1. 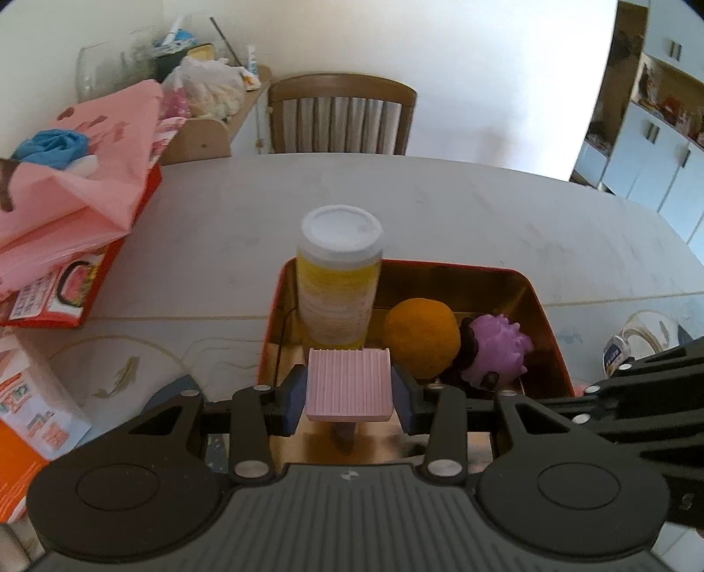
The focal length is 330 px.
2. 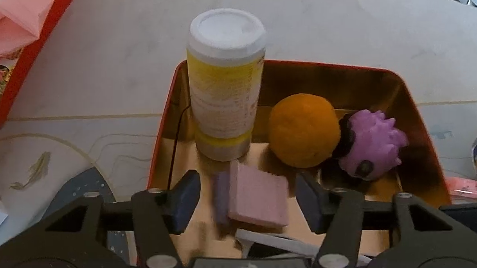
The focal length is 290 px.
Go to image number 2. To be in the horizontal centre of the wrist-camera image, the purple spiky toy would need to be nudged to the left.
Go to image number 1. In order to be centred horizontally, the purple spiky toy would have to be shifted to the left.
